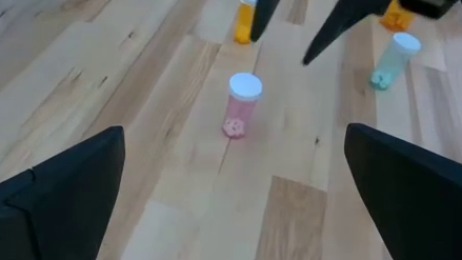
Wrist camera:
Which side edge, right or left, could the small orange bottle near x=397, y=18 reach with the shorter sideways trip? right
To set a sponge in the same half of the image as the small orange bottle near x=397, y=18, should the robot put it in the left or right half? right
